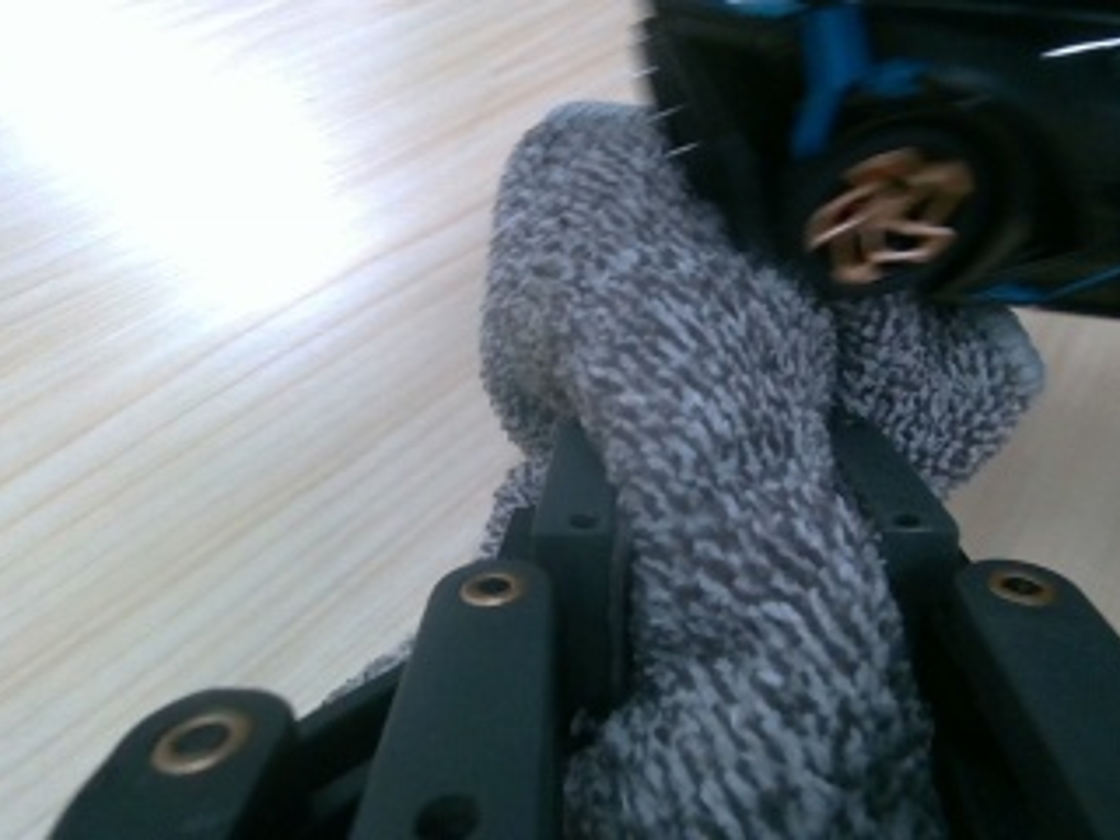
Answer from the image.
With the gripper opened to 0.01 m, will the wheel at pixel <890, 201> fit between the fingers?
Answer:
No
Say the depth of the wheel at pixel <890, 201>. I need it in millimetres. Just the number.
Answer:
84
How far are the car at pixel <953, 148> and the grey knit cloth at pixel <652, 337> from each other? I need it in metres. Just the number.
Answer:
0.037
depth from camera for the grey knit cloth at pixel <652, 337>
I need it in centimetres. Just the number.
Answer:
8.0
